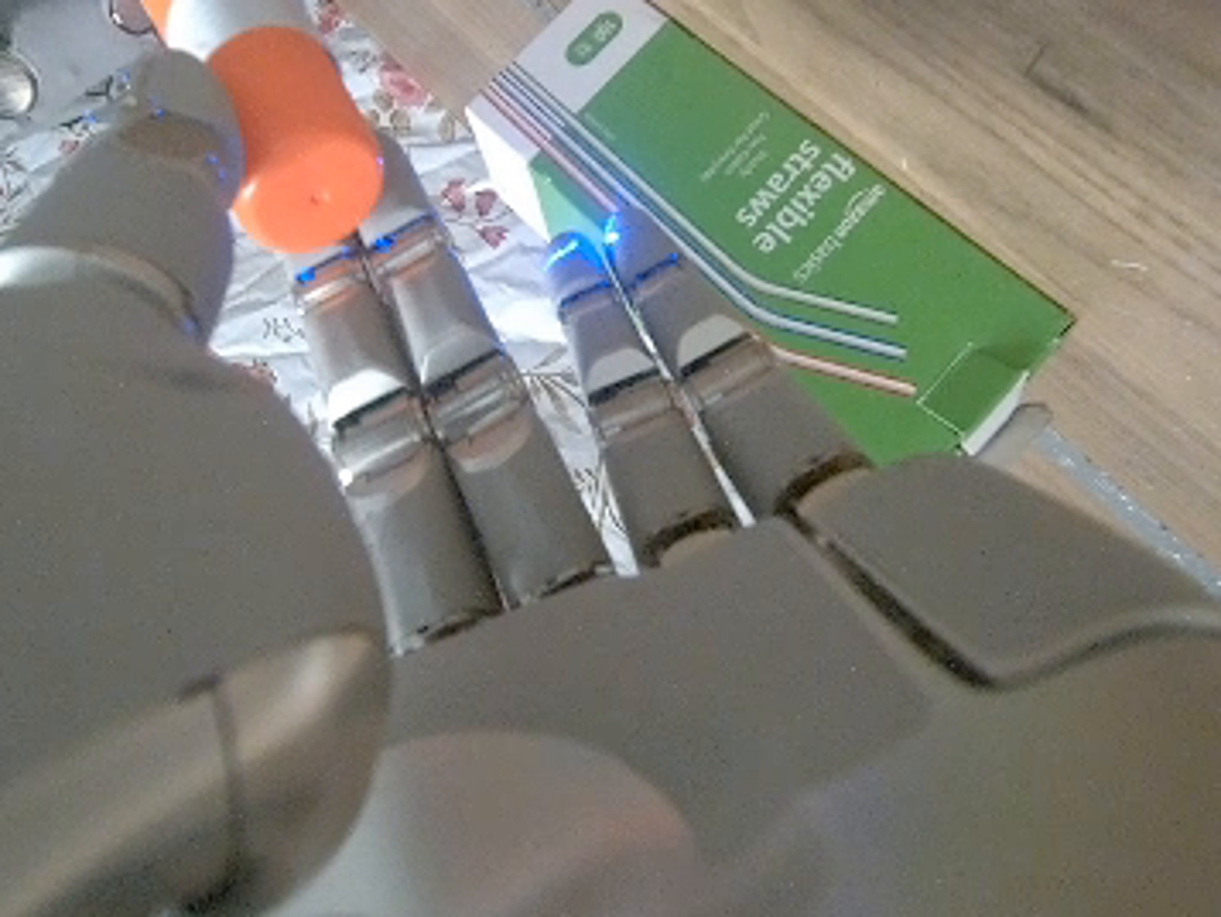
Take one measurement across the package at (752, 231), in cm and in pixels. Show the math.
Real size ≈ 19.5 cm
Endpoints: (518, 60), (1007, 417)
Size in the image = √((1007 − 518)² + (417 − 60)²) = 605 px
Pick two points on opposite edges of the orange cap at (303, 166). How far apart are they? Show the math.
Real size ≈ 3.7 cm
Endpoints: (281, 27), (317, 247)
Size in the image = √((317 − 281)² + (247 − 27)²) = 223 px
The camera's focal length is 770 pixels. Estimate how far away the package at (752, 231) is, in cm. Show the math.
Depth = focal length × real size / size in the image = 770 × 19.5 / 605 = 24.8 cm
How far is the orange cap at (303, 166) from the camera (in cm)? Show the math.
Depth = focal length × real size / size in the image = 770 × 3.7 / 223 = 12.8 cm
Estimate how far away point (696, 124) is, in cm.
26.2
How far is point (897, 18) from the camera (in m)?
0.195
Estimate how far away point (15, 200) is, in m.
0.709
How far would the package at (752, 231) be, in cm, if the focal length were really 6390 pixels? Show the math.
Depth = focal length × real size / size in the image = 6390 × 19.5 / 605 = 206.0 cm
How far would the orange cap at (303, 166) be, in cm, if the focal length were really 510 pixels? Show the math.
Depth = focal length × real size / size in the image = 510 × 3.7 / 223 = 8.5 cm
